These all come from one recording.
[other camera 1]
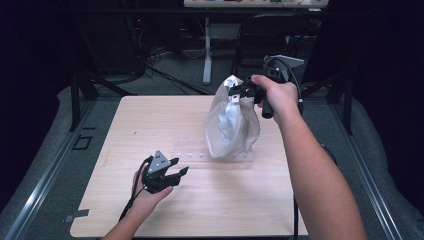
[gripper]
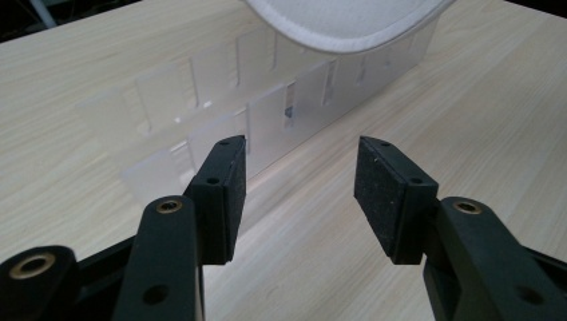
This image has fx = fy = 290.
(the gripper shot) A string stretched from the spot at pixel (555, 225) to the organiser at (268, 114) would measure 20.2 cm.
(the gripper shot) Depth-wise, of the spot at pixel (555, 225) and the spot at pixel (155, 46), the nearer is the spot at pixel (555, 225).
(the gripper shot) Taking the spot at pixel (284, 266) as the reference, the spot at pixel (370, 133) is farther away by 7.1 cm.
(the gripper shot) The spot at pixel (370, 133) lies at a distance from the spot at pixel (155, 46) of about 25.4 cm.
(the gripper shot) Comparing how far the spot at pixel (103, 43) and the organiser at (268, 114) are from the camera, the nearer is the organiser at (268, 114).
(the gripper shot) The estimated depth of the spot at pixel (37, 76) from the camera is 28.6 cm.
